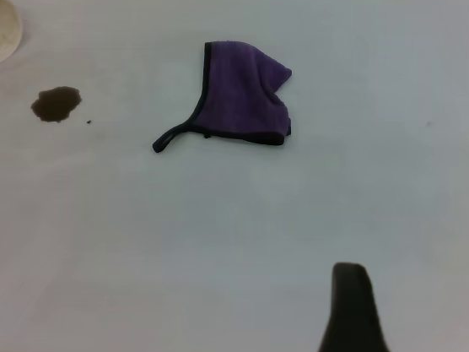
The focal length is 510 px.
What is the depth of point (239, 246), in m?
0.496
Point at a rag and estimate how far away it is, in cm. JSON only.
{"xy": [245, 100], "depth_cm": 57.9}
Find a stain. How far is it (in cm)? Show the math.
Position in the image: (57, 105)
Endpoints: (33, 112), (80, 97)
Size in the image = sqrt((80 - 33)^2 + (112 - 97)^2) = 49 px
Physical size: about 5.3 cm
Depth = focal length * physical size / size in the image = 510 * 5.3 / 49 = 55.2 cm
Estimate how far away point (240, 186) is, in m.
0.529
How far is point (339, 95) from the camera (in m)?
0.591
